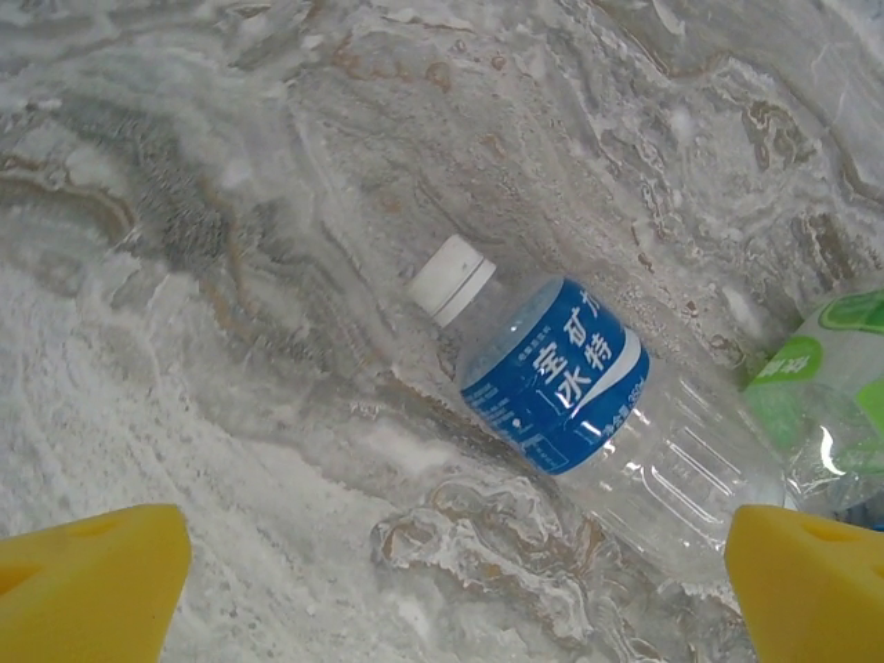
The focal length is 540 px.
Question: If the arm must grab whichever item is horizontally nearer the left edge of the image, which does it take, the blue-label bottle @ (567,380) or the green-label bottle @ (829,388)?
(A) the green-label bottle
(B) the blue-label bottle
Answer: B

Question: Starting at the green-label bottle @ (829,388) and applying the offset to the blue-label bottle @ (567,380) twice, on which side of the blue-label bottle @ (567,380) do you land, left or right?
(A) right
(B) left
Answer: B

